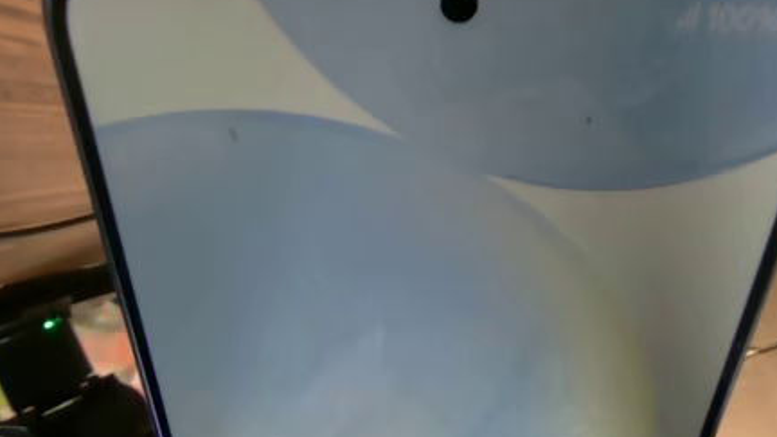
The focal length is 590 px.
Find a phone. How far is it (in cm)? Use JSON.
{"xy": [446, 151], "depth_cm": 6.0}
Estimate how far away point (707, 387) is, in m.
0.08
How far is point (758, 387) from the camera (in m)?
0.87
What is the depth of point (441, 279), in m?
0.07
